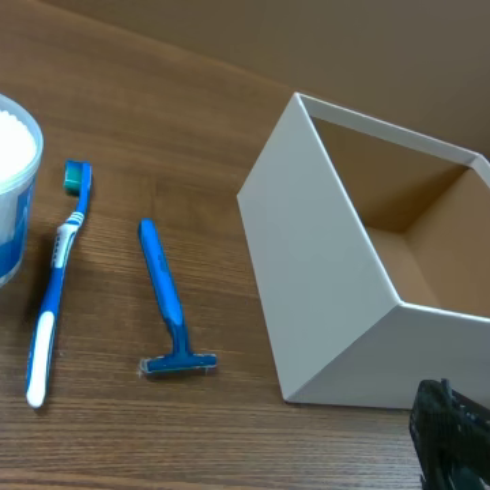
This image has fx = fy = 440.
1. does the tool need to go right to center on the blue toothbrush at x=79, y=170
no
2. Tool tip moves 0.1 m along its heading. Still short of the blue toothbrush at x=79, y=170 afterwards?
yes
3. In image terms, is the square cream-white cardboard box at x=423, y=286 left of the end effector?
no
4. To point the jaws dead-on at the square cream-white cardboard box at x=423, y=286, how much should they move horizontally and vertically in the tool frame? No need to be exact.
You'd move 0.19 m right and 0.13 m down.
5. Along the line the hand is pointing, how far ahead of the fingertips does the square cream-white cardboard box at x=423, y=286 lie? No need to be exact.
0.27 m more.
